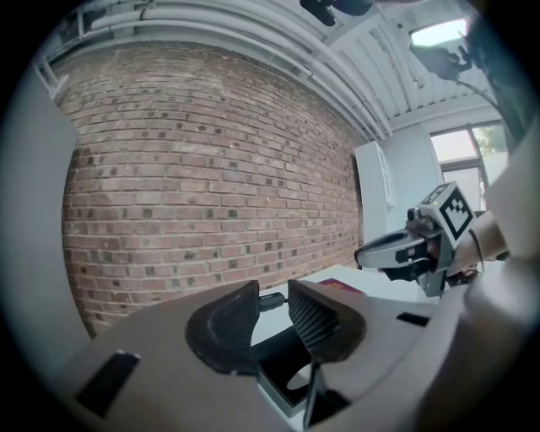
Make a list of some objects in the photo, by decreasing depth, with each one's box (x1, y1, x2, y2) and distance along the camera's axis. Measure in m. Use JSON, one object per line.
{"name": "white cabinet", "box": [355, 142, 395, 243], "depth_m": 1.045}
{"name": "red booklet", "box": [318, 278, 364, 294], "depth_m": 0.554}
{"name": "black cable connector", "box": [259, 292, 287, 312], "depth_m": 0.445}

